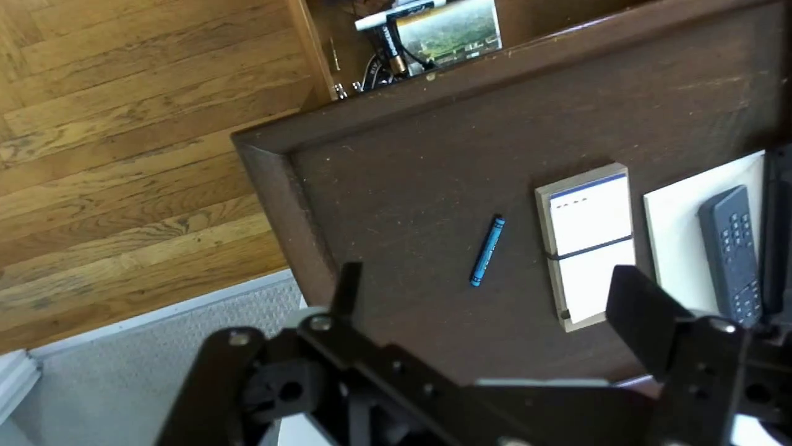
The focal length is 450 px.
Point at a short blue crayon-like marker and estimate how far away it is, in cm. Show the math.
Pixel: (488, 250)
Endpoints: (472, 286), (501, 215)
Apparent size = √((501 - 472)² + (286 - 215)²) = 77 px
Physical size ≈ 7.8 cm
Depth = focal length · physical size / apparent size = 450 · 7.8 / 77 = 45.6 cm
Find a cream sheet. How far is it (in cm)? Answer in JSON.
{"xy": [675, 238], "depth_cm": 45.6}
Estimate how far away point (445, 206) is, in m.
0.420
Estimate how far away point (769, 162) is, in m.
0.421
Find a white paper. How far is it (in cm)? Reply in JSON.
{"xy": [588, 217], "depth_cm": 41.5}
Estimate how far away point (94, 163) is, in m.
1.031
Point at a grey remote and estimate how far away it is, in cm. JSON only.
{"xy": [734, 254], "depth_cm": 44.4}
